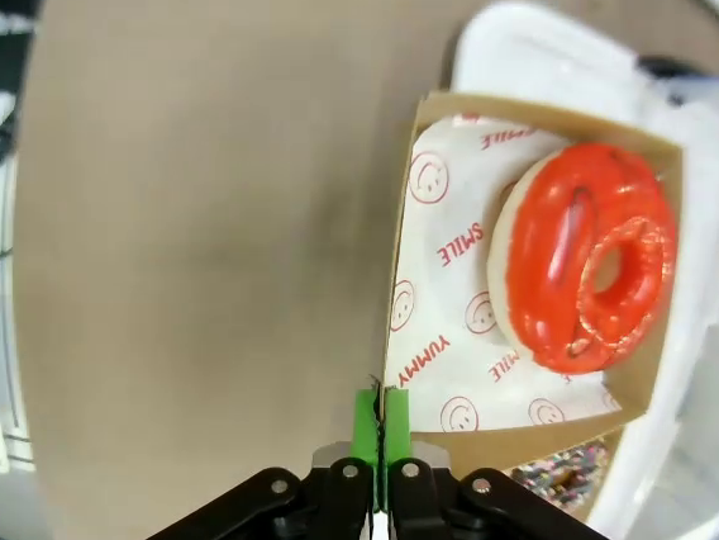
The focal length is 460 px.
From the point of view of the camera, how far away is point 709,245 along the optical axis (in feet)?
1.079

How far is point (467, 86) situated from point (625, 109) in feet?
0.456

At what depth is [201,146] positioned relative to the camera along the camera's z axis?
24.0 centimetres

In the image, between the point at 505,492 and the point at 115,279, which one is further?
the point at 115,279

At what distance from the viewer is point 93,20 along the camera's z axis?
0.678 ft

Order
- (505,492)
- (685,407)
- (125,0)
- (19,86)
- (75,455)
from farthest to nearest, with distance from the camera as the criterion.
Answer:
(685,407) > (19,86) > (75,455) > (125,0) > (505,492)

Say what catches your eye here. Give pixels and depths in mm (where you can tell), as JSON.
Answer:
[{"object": "sprinkled donut", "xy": [561, 465], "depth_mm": 300}, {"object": "red donut", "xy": [593, 264]}]

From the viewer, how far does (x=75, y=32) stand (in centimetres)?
20.6

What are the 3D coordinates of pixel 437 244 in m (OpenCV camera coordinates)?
(0.030, -0.010, 0.174)

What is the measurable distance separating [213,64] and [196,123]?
35 mm

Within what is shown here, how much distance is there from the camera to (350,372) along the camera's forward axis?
28.8 centimetres

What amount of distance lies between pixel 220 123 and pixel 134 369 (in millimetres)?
158

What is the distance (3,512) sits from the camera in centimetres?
89.8

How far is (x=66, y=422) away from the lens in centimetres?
25.6

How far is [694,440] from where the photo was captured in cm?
35.7

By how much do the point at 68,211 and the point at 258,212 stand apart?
116 millimetres

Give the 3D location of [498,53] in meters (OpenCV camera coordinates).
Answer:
(0.081, -0.129, 0.243)

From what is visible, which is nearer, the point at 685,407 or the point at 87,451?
the point at 87,451
